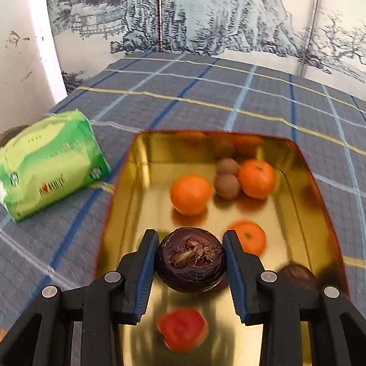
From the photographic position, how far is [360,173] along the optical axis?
0.251 m

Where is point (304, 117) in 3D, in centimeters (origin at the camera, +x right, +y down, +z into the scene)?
(22.5, -12.1, 34.1)

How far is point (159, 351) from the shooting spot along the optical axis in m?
0.128

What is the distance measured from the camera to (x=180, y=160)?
0.812 ft

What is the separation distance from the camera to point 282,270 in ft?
0.487

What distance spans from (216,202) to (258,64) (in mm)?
617

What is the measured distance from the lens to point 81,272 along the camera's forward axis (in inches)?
6.58

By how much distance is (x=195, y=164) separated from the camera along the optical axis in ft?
0.821

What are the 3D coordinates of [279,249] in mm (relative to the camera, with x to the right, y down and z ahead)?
(91, 63, 185)

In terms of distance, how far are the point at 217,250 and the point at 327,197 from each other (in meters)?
0.199

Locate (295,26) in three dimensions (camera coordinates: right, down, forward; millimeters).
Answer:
(349, -495, 477)

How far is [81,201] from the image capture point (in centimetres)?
21.4

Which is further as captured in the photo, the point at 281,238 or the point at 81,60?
the point at 81,60

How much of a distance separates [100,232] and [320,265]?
8.00 inches

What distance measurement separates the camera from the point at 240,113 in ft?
1.095

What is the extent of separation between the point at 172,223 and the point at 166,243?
96mm

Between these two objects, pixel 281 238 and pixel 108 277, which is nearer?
pixel 108 277

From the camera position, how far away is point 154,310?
0.493 ft

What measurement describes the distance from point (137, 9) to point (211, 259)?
2.549 ft

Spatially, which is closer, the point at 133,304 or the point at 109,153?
the point at 133,304

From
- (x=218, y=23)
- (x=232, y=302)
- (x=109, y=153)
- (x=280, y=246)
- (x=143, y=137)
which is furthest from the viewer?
(x=218, y=23)

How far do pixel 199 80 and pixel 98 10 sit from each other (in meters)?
0.542

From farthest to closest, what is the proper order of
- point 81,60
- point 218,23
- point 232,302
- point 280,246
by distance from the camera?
point 81,60 → point 218,23 → point 280,246 → point 232,302
